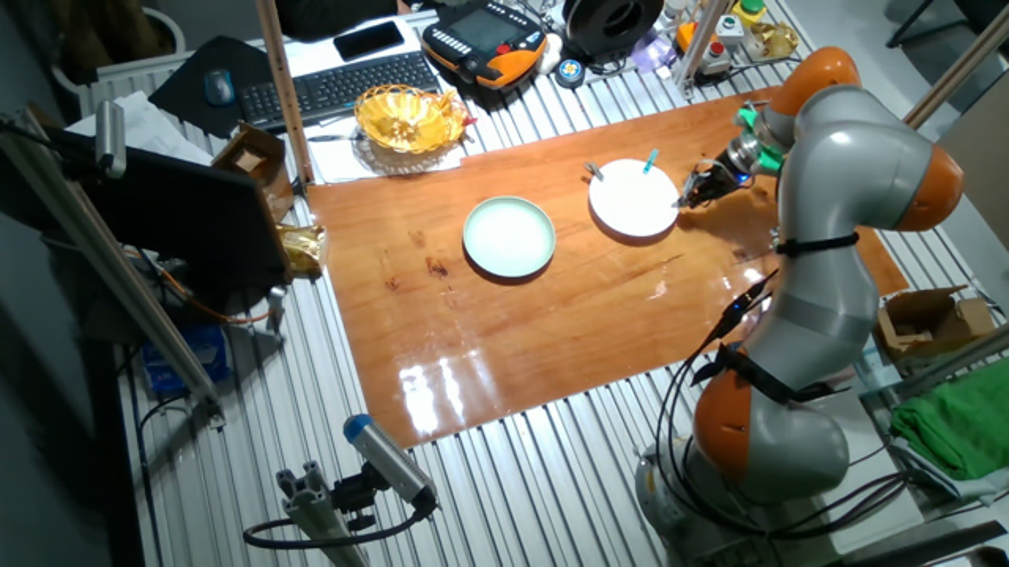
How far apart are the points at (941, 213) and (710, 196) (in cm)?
64.1
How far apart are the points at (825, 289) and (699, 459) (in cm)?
28.8
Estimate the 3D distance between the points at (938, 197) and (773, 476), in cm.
41.6
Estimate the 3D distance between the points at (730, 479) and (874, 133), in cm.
49.6
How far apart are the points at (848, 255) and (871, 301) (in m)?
0.07
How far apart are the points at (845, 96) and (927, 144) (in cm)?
18.7
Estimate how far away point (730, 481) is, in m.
0.99
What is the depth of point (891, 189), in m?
0.90
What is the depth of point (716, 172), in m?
1.46
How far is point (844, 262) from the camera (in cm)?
92.7
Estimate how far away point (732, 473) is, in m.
0.98
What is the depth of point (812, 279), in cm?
94.1
